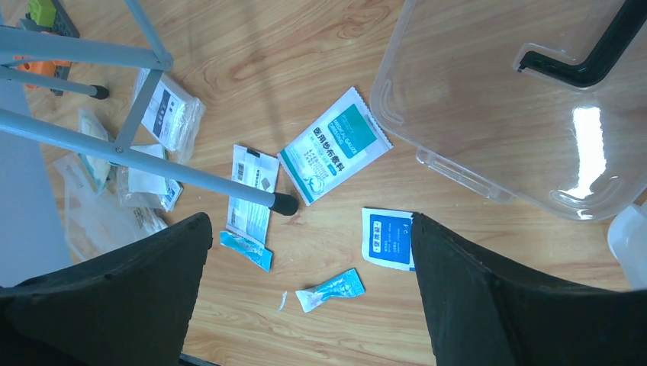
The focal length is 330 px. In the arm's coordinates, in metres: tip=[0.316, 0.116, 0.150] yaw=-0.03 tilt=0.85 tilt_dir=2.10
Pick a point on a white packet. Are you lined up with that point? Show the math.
White packet: pixel (342, 141)
Where the gripper would land, going straight down: (402, 176)
Offset right in the picture: about -0.052 m
Offset up in the picture: about 0.026 m
Picture right, in the arm's axes = (cos(yaw), sin(yaw)) = (cos(-0.03), sin(-0.03)) = (1.000, -0.030)
Picture up, in the arm's axes = (-sin(yaw), cos(yaw)) = (0.030, 1.000)
Move = offset right * picture right + offset up * picture up = -0.052 * (1.000, -0.030) + 0.026 * (0.030, 1.000) = (-0.051, 0.028) m
New position = tip + move = (0.316, 0.116) + (-0.051, 0.028) = (0.265, 0.144) m
Distance to move = sqrt((-0.051)^2 + 0.028^2) = 0.058 m
Lined up (within 0.02 m)? 0.058 >= 0.02, so no
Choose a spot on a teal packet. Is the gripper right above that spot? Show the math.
Teal packet: pixel (344, 286)
Where the gripper would land, going straight down: (402, 176)
Offset right in the picture: about -0.051 m
Offset up in the picture: about -0.110 m
Picture right, in the arm's axes = (cos(yaw), sin(yaw)) = (cos(-0.03), sin(-0.03)) = (1.000, -0.030)
Picture up, in the arm's axes = (-sin(yaw), cos(yaw)) = (0.030, 1.000)
Move = offset right * picture right + offset up * picture up = -0.051 * (1.000, -0.030) + (-0.110) * (0.030, 1.000) = (-0.054, -0.108) m
New position = tip + move = (0.316, 0.116) + (-0.054, -0.108) = (0.262, 0.008) m
Distance to move = sqrt((-0.054)^2 + (-0.108)^2) = 0.121 m
Lined up (within 0.02 m)? 0.121 >= 0.02, so no
